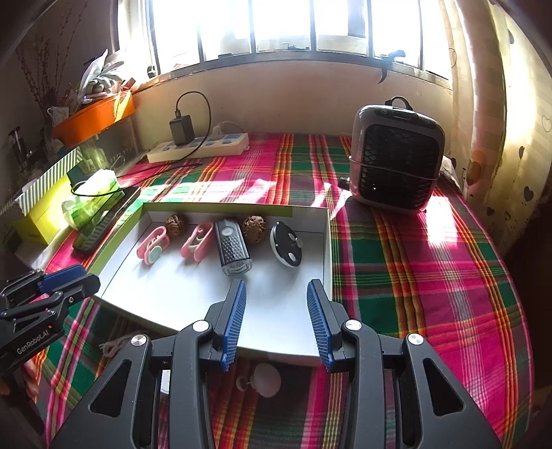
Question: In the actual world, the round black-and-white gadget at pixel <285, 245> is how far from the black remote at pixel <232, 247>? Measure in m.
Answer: 0.050m.

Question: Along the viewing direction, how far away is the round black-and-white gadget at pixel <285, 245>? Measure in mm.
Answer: 194mm.

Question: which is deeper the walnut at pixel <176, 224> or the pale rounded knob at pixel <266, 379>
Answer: The walnut.

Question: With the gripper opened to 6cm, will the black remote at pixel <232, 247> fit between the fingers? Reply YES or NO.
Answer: YES.

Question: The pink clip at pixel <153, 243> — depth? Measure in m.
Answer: 0.214m.

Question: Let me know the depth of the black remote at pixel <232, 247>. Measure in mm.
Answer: 196mm.

